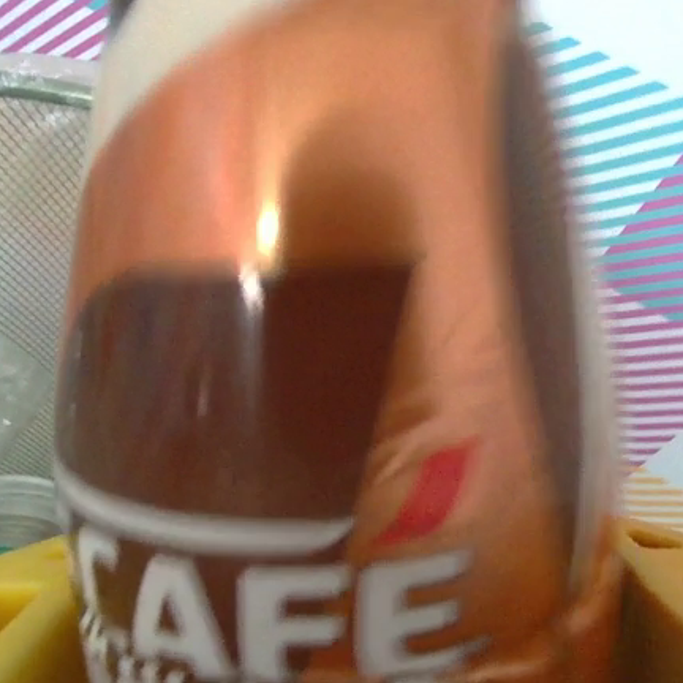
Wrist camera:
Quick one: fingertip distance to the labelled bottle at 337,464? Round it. Close to 2in.
